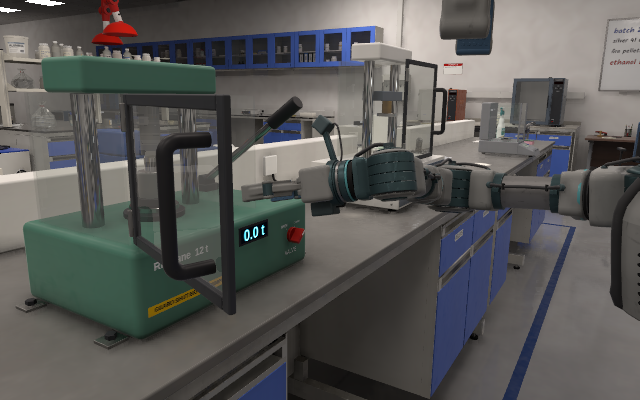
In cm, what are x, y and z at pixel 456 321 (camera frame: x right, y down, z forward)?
(51.1, 45.5, 178.6)

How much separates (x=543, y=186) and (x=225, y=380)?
614 mm

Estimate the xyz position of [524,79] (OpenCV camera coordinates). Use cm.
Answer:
(263.5, -155.2, 614.7)

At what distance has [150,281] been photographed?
25.31 inches

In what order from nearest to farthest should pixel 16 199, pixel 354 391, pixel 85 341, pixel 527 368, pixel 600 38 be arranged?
1. pixel 85 341
2. pixel 16 199
3. pixel 354 391
4. pixel 527 368
5. pixel 600 38

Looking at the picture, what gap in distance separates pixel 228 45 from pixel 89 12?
15.293ft

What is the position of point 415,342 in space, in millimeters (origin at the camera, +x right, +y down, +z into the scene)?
(320, 477, 1597)

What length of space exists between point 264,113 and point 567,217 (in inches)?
231.48

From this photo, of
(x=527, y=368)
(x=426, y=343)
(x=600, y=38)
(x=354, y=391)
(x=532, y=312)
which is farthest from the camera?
(x=600, y=38)

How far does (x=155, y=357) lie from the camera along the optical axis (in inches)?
24.07

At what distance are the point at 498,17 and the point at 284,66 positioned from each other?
3574mm

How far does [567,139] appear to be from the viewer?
233.80 inches

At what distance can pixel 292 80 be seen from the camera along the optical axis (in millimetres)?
8765

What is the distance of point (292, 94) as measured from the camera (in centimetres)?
881.8

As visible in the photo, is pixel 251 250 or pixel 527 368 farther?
pixel 527 368

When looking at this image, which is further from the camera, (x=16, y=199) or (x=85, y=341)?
(x=16, y=199)

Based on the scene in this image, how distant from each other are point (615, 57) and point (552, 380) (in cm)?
558.5

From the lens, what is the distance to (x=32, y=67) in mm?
13111

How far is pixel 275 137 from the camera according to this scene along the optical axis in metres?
8.291

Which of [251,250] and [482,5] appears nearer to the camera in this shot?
[482,5]

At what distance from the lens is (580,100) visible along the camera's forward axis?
6.422 metres

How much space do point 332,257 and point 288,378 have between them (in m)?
1.056

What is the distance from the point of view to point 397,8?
295.72 inches
